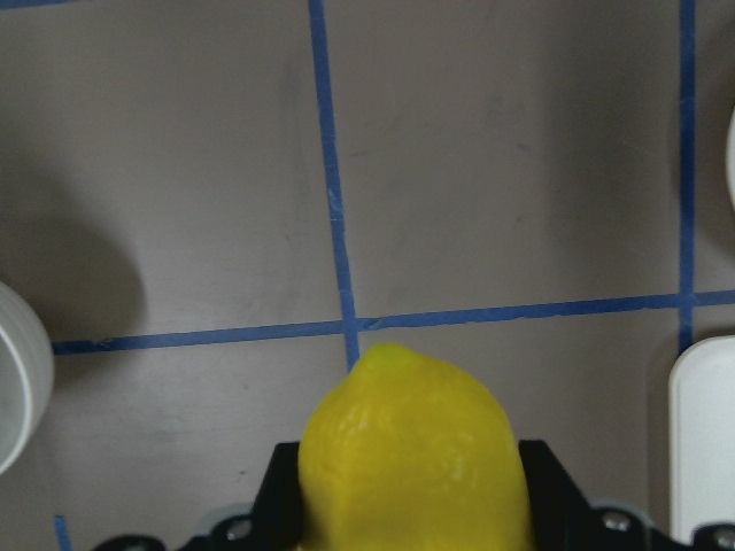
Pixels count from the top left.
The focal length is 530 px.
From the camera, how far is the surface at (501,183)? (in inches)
14.2 in
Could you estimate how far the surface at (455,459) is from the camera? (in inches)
5.2 in
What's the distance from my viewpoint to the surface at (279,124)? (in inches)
14.1 in
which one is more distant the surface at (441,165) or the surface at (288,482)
The surface at (441,165)
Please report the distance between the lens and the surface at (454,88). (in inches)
13.8 in
